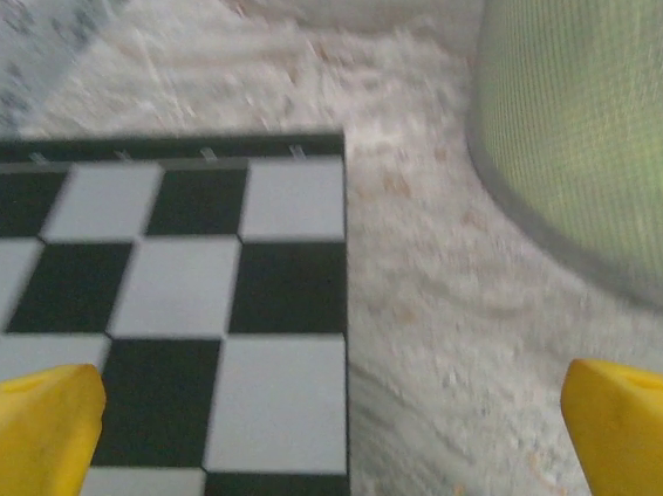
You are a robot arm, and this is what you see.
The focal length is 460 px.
Estimate how much forward motion is left before the fingertips come level with the black-and-white checkerboard at pixel (154, 286).
=> 6.9 centimetres
Estimate how much forward motion is left before the fingertips come level with the bin at pixel (599, 110).
=> 9.0 centimetres
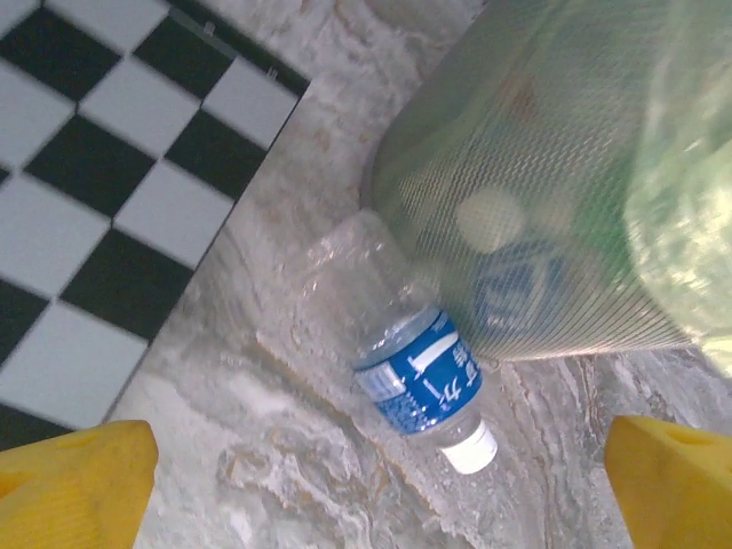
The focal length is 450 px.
Estimate how much forward motion is left before the fingertips come level with the round bin at pixel (538, 229).
=> 11.4 centimetres
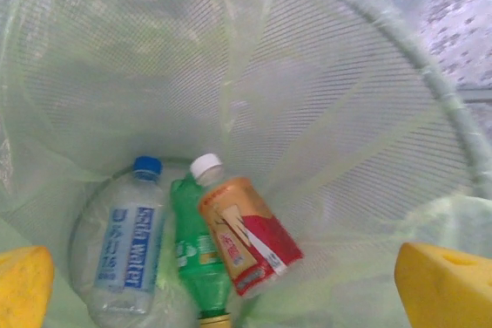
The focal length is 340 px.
Estimate how much forward motion is left before the fingertips come level with the yellow cap at pixel (215, 327).
=> 12.3 centimetres
